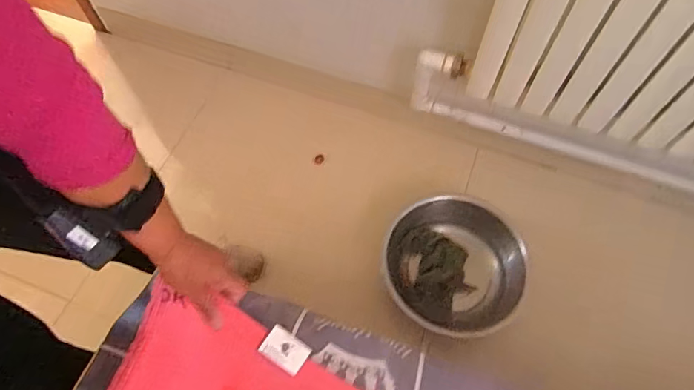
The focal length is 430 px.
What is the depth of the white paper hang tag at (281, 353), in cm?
48.4
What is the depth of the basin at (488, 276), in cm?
101.8
